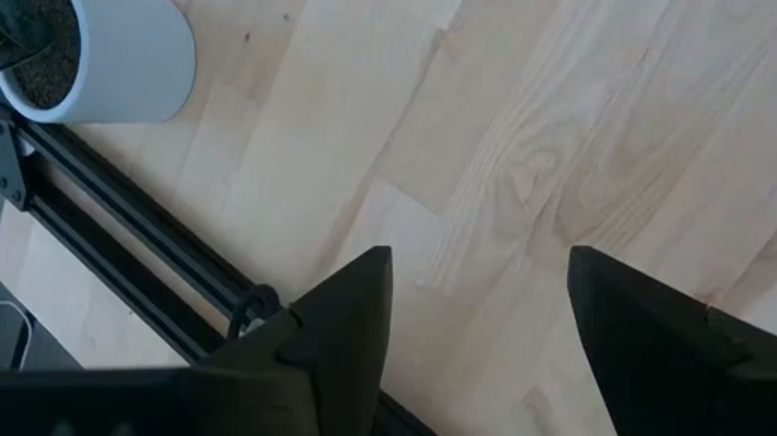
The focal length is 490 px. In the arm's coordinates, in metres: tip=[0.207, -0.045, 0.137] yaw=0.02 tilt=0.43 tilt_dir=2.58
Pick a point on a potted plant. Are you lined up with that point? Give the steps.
Potted plant: at (81, 39)
Where the gripper would land: (566, 191)
Error right in the picture ~ -0.261 m
Error up in the picture ~ 0.084 m
Picture right, in the arm's axes = (cos(yaw), sin(yaw)) = (cos(0.02), sin(0.02)) = (1.000, 0.020)
Picture up, in the arm's axes = (-sin(yaw), cos(yaw)) = (-0.020, 1.000)
Move = error right * picture right + error up * picture up = -0.261 * (1.000, 0.020) + 0.084 * (-0.020, 1.000) = (-0.263, 0.079) m
Goal = tip + move = (0.207, -0.045) + (-0.263, 0.079) = (-0.056, 0.034) m
Distance to move = sqrt((-0.263)**2 + 0.079**2) = 0.275 m
Lined up (within 0.02 m)? 0.275 >= 0.02, so no
